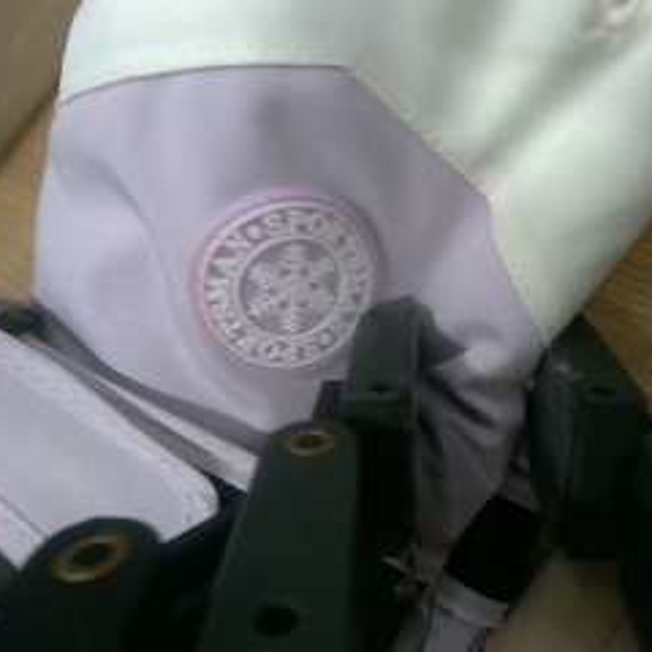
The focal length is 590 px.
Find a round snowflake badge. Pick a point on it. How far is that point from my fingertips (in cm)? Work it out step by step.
Where the fingertips would meet: pixel (455, 370), depth ≈ 11.2 cm
Round snowflake badge: pixel (289, 264), depth ≈ 9.1 cm
Forward = object depth − fingertip depth = 9.1 − 11.2 = -2.1 cm
Right of the fingertips ≈ -2.7 cm
Down from the fingertips ≈ -1.8 cm
Distance = √(forward² + right² + down²) = √((-2.1)² + (-2.7)² + (-1.8)²) = 3.9 cm
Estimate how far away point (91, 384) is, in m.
0.092
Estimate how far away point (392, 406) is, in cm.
7.4
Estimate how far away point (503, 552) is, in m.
0.093
